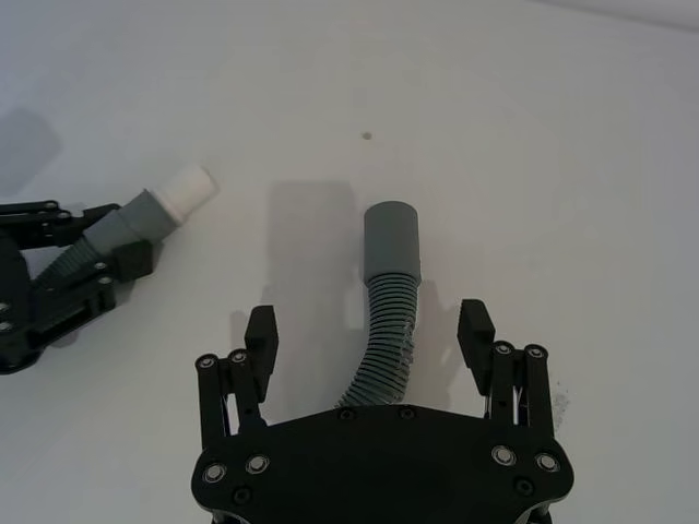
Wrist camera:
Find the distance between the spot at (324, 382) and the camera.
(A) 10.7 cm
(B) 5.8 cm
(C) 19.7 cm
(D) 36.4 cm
(C)
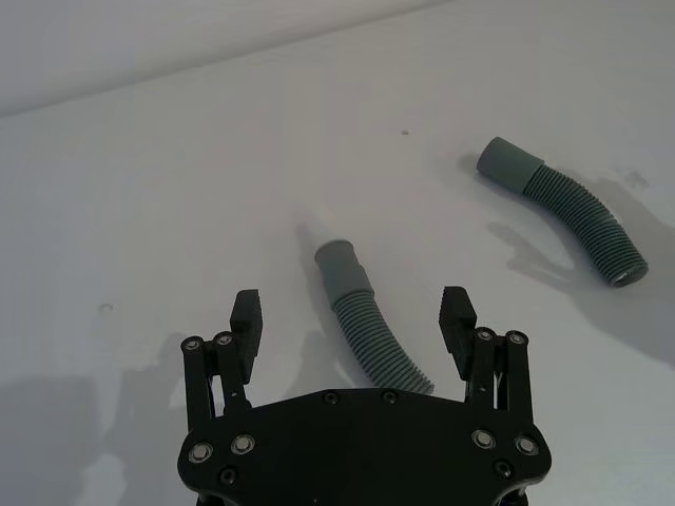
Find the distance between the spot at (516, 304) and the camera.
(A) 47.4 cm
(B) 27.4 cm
(B)
